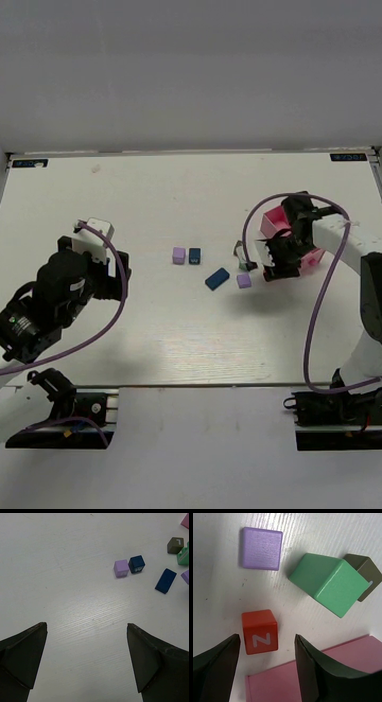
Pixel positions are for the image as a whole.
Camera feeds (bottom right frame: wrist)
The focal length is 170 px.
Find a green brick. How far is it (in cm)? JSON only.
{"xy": [328, 584], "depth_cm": 10.5}
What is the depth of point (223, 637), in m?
0.171
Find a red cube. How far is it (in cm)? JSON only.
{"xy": [260, 632], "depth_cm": 14.4}
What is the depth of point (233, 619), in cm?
16.6
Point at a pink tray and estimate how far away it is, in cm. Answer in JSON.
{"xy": [278, 695], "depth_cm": 16.7}
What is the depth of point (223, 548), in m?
0.137
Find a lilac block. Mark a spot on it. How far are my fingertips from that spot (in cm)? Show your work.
Where the fingertips would meet: pixel (266, 638), depth ≈ 14.9 cm
Lilac block: pixel (262, 548), depth ≈ 12.9 cm
Ahead = object depth - fingertip depth = 12.9 - 14.9 = -2.0 cm
Right of the fingertips ≈ -0.3 cm
Down from the fingertips ≈ -7.1 cm
Straight-line distance = √(ahead² + right² + down²) = √((-2.0)² + (-0.3)² + (-7.1)²) = 7.4 cm
